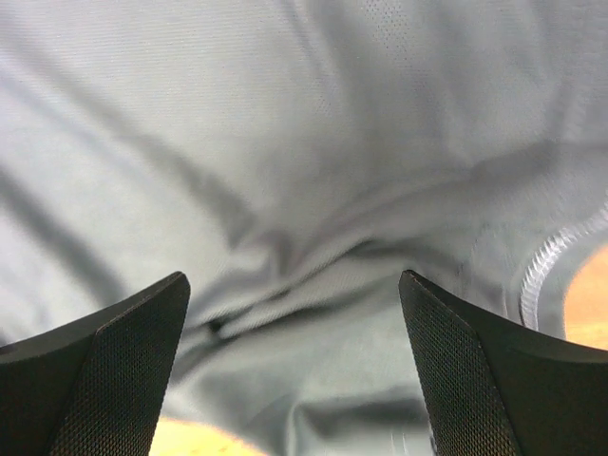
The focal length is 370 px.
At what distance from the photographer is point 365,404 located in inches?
8.84

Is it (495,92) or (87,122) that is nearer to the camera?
(495,92)

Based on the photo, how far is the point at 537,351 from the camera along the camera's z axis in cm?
7.0

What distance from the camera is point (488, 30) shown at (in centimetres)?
12.8

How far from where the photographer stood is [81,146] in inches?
7.33

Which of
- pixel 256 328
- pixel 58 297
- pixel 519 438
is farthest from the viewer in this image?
pixel 58 297

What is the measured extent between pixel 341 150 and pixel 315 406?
164 mm

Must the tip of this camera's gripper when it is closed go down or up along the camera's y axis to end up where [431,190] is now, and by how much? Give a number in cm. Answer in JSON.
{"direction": "up", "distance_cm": 3.6}

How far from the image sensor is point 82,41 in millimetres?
162

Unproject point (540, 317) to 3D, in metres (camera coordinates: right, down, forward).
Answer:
(0.109, 0.041, 0.173)

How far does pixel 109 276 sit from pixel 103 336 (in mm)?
152

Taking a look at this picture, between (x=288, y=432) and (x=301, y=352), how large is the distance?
0.240ft

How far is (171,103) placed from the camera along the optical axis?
0.17m

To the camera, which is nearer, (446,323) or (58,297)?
(446,323)

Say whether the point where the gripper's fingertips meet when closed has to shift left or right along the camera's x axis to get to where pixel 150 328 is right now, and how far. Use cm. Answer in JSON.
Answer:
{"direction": "left", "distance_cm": 4.2}

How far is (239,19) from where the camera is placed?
14.4 centimetres

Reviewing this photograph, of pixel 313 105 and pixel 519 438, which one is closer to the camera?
pixel 519 438

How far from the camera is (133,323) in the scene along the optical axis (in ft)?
0.34

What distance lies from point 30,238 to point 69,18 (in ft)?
0.44

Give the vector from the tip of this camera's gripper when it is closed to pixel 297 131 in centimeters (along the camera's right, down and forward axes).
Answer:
(0.2, -6.2, 1.0)

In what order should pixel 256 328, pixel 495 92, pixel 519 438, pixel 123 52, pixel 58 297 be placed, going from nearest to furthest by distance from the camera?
pixel 519 438
pixel 495 92
pixel 123 52
pixel 256 328
pixel 58 297

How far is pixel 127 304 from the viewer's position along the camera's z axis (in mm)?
110

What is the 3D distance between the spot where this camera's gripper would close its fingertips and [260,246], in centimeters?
4.5

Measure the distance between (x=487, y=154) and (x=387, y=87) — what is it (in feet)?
0.16

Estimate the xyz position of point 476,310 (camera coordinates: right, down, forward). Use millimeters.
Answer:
(47, 22, 102)

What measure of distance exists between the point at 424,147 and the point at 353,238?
0.171 ft

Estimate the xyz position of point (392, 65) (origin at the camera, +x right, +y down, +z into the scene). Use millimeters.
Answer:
(32, -62, 139)
